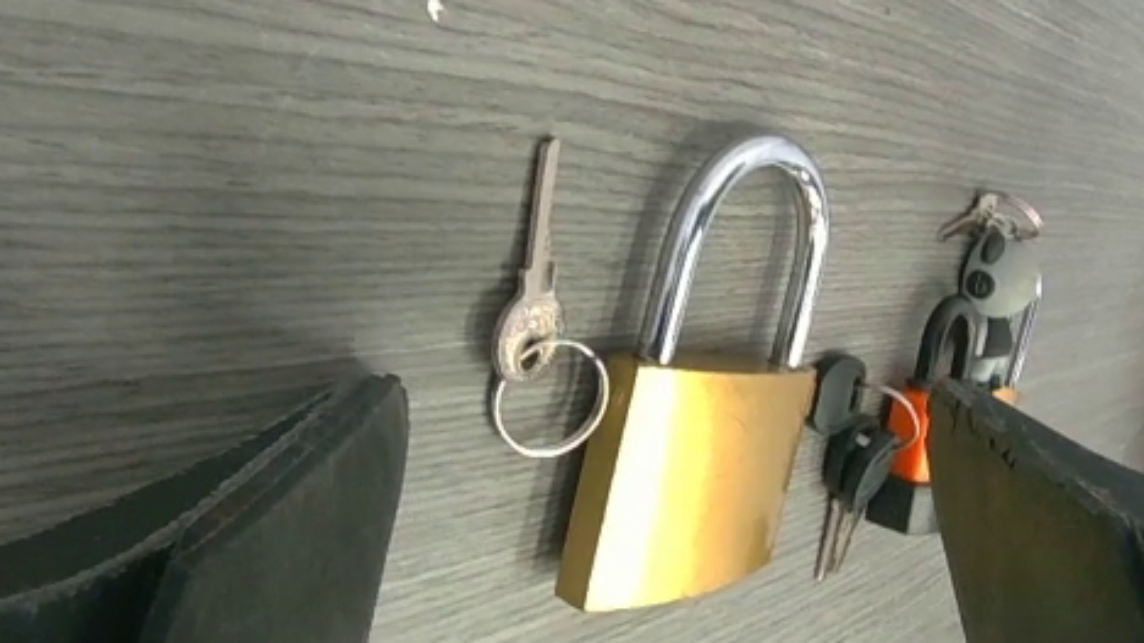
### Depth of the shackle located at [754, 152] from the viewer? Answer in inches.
Around 7.7 inches.

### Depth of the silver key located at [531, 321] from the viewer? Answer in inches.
Around 6.7 inches.

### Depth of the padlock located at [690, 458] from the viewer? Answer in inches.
Around 7.7 inches.

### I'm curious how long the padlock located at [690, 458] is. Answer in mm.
Around 98 millimetres.

